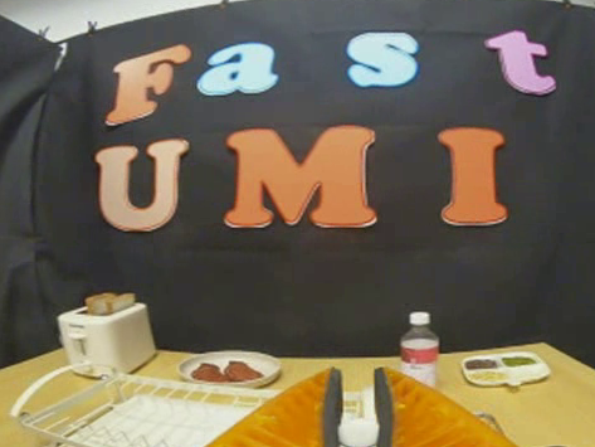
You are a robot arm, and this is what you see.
**I'd like the distance from the camera to the divided tray at (505, 368). Report lengths in cm. Leave out the unit.**
64.0

**Could you estimate how far the toaster at (106, 335) is from the camera? Report lengths in cm. Leave out the unit.**
68.5

**need distance pixel (244, 105) to the divided tray at (505, 368)
Report lengths in cm. Leave out the unit.**
88.2

**How far is pixel (489, 396) away from the toaster at (106, 335)? Report lengths in cm. Leave out the unit.**
67.9

**I want to know how far pixel (244, 105) is from the camera. Report lengths in cm. Leave out the unit.**
97.6

**Report the depth value at pixel (154, 179). Report lengths in cm. Leave out the unit.**
99.9

**Tell me how much more distant pixel (57, 25) is than pixel (430, 348). Report lengths in cm. Leave out the unit.**
79.7

